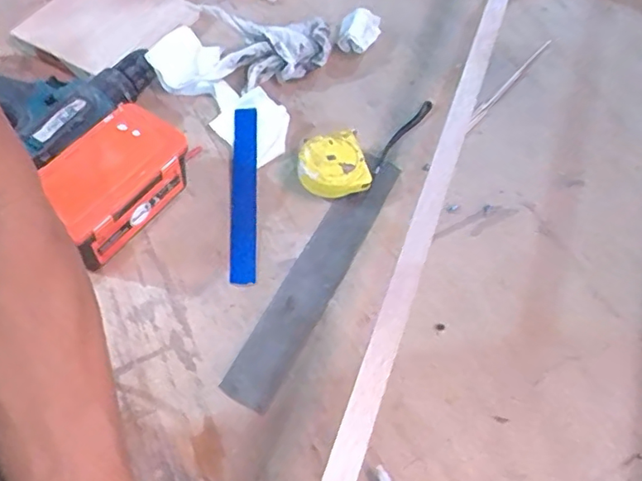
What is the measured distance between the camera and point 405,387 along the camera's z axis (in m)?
0.471

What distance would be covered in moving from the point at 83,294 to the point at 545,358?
0.378 metres

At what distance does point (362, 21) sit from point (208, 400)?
0.458 meters

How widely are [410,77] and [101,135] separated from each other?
34.8 centimetres

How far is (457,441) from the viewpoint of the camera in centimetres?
45.3

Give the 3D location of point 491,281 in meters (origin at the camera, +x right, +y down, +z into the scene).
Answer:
(0.159, 0.038, 0.530)

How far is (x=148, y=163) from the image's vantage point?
0.498 metres

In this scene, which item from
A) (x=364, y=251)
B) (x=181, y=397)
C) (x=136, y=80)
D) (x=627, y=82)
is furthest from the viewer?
(x=627, y=82)

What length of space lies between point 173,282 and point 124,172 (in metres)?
0.106

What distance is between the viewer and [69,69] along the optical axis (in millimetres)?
623

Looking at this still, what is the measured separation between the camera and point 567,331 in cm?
50.3

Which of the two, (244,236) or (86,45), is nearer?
(244,236)

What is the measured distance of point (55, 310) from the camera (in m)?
0.291

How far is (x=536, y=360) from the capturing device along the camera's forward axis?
487mm

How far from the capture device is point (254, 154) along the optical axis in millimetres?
574

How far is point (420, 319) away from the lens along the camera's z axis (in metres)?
0.495

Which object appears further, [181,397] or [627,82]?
[627,82]

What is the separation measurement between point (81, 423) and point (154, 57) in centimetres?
44.8

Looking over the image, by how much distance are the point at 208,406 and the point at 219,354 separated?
0.145 feet

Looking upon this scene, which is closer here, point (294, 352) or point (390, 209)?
point (294, 352)

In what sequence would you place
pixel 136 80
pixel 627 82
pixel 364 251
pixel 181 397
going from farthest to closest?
pixel 627 82, pixel 136 80, pixel 364 251, pixel 181 397

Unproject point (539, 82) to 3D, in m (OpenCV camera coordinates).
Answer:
(0.255, -0.185, 0.658)

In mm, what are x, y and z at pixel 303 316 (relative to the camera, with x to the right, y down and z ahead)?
(-16, 67, 497)
